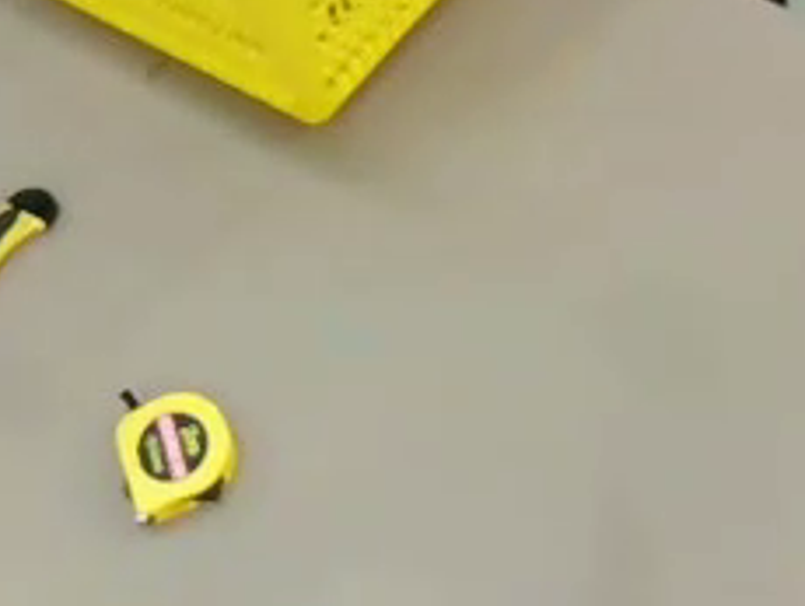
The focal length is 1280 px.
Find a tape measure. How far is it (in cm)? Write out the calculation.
Pixel: (176, 443)
Edges: (176, 394), (176, 516)
Size in pixels = 516 - 394 = 122 px
True size ≈ 6.5 cm
Depth = focal length · true size / size in pixels = 1280 · 6.5 / 122 = 68.2 cm
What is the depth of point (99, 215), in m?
0.748
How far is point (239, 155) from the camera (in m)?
0.744
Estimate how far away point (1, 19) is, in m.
0.844
